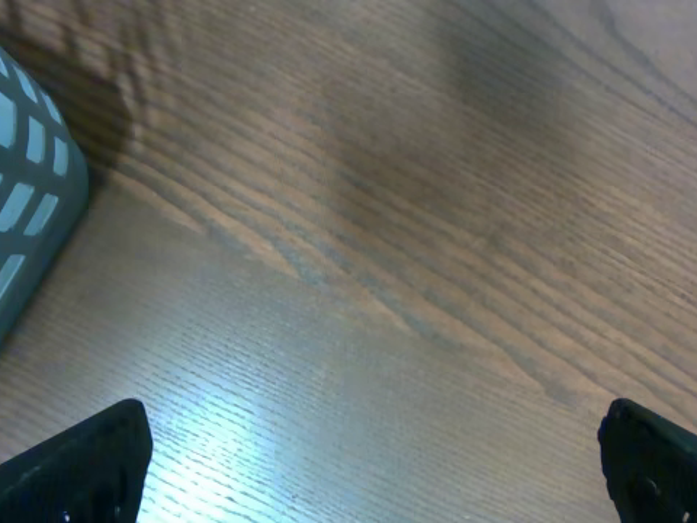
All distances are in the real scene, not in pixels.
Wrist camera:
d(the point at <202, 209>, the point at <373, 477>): 18.3 centimeters
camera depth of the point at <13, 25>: 28.2 centimeters
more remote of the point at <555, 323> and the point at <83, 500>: the point at <555, 323>
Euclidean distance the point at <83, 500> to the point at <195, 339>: 20.0 centimeters
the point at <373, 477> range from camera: 26.9 centimeters
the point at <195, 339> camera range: 27.2 centimeters
